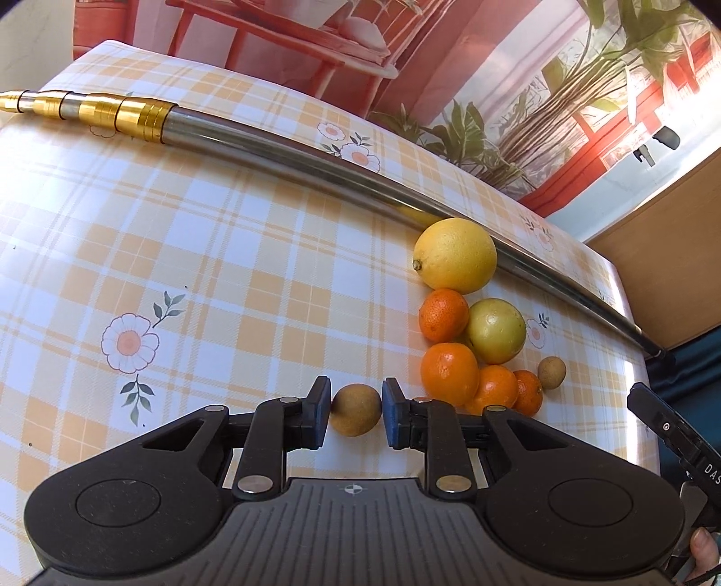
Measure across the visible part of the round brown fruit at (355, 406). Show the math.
Actual size: about 2.4 cm
Opposite edges: (352, 437), (359, 383)
Apparent size = sqrt((359 - 352)^2 + (437 - 383)^2) = 54 px
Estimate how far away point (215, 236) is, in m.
0.184
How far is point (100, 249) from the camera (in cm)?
14.7
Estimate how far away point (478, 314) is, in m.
0.212
